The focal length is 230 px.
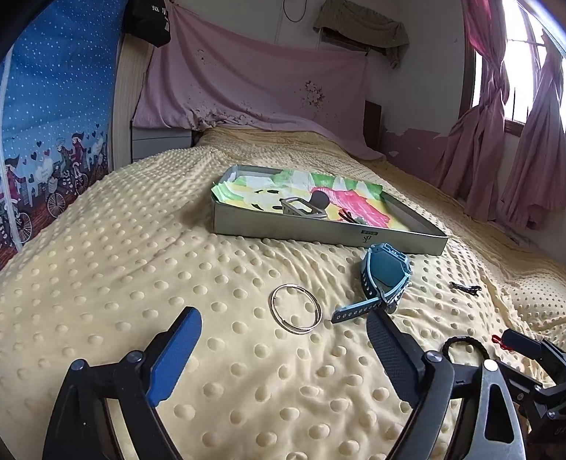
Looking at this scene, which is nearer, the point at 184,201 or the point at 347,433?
the point at 347,433

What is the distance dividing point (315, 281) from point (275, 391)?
112 mm

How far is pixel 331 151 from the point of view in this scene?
1172 millimetres

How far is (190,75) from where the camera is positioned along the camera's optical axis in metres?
1.216

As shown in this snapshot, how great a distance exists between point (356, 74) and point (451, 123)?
0.935 metres

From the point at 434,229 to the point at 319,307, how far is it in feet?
0.939

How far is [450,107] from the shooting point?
999 mm

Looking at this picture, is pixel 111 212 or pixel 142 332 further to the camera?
pixel 111 212

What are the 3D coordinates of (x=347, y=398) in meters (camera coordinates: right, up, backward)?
(0.040, -0.104, -0.108)

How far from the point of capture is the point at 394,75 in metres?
1.505

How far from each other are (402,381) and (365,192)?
0.478 m

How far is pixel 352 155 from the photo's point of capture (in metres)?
1.498

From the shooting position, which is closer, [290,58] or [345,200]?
[345,200]

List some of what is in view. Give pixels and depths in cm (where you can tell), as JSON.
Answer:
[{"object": "blue printed curtain", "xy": [48, 113]}, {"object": "blue watch", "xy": [384, 282]}, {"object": "silver ring", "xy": [295, 309]}, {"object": "grey tray", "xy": [325, 234], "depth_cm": 25.7}]

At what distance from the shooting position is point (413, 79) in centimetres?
128.6

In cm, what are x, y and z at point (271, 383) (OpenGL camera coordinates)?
(-0.7, -9.2, -11.5)

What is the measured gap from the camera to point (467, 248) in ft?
1.201

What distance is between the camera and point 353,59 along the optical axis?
1.483 metres
